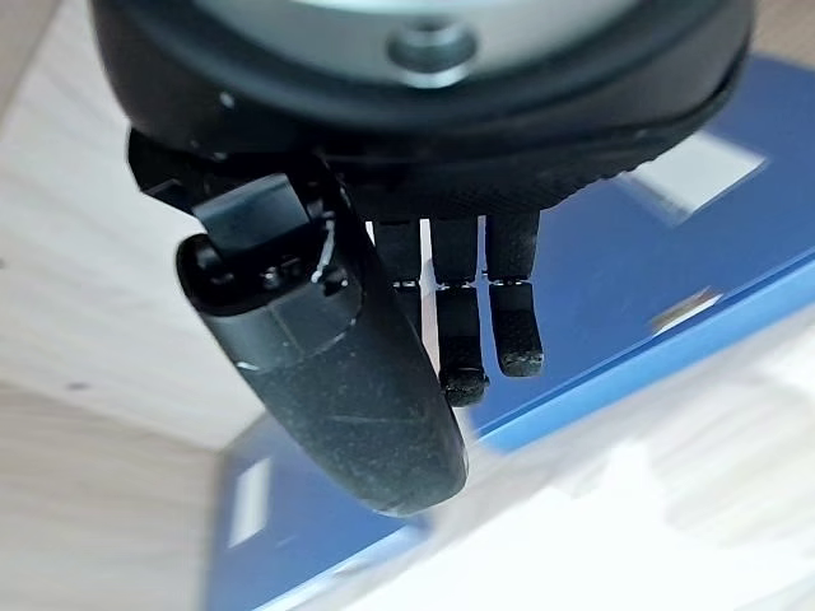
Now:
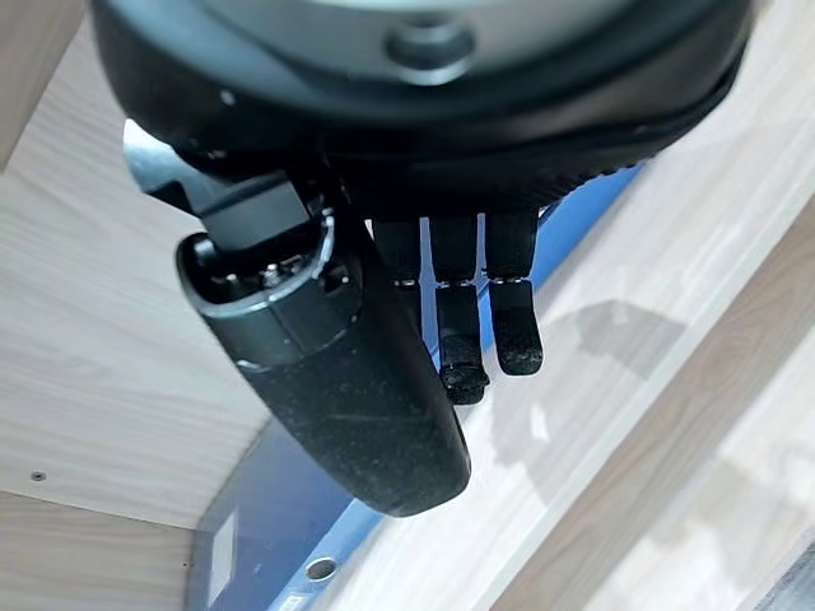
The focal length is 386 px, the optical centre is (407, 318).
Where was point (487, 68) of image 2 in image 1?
on the gripper
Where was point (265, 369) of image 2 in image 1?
on the gripper
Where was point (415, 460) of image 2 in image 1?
on the gripper
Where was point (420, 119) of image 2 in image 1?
on the gripper
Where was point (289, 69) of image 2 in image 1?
on the gripper
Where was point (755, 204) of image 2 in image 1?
out of view
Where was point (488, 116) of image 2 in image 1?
on the gripper
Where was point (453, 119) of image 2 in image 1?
on the gripper
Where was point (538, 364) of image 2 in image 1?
on the gripper
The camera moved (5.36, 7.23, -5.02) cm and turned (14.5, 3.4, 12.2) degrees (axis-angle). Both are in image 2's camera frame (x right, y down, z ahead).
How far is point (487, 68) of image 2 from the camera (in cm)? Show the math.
Same point in image 1: it moves with the camera, so can't triangulate
Estimated depth ≈ 4.6 cm
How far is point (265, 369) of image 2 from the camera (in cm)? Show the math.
Same point in image 1: it moves with the camera, so can't triangulate
Estimated depth ≈ 6.3 cm
